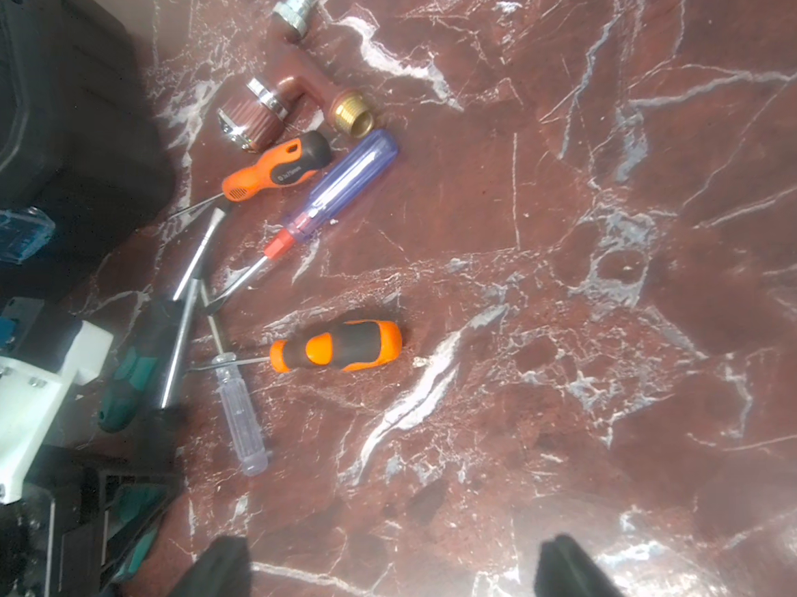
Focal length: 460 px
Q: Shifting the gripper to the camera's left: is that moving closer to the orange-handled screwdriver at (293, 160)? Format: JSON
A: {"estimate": "yes"}
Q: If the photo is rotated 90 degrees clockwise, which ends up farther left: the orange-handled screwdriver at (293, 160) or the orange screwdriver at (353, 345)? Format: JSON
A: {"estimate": "the orange screwdriver"}
